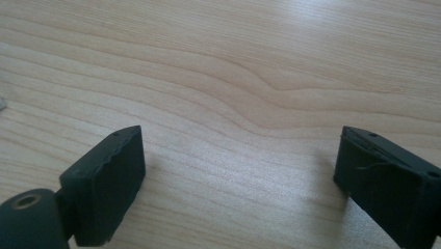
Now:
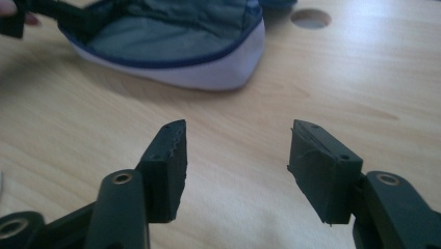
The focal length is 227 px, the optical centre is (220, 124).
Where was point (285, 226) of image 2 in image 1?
[249, 30]
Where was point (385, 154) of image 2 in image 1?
out of view
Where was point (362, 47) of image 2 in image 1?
out of view
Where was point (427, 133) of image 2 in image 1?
out of view
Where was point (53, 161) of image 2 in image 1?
out of view
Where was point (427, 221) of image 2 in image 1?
on the gripper
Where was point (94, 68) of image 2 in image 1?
out of view
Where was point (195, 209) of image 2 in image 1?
[155, 27]
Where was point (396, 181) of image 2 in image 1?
on the gripper
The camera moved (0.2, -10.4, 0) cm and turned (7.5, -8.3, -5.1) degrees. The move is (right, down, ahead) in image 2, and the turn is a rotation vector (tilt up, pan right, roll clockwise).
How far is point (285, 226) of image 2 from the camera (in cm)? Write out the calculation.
Same point in image 1: (249, 30)
Lens distortion: small
With the camera's turn undone = (249, 30) rotated by (-7.5, 8.3, 5.1) degrees = (288, 65)
Disparity in y = 65 − 226 = -161 px
Pixels from centre = 65 − 124 = -59 px
Depth = (focal length × move down − pixels from centre × move ahead) ÷ disparity = (227 × (-10.4) − (-59) × 0) ÷ (-161) = (-2360.8 − 0) ÷ (-161) = -2360.8 ÷ (-161) = 14.7 cm
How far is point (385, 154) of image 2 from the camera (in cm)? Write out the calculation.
Same point in image 1: out of view, so can't triangulate
Depth by eye ≈ 16.8 cm
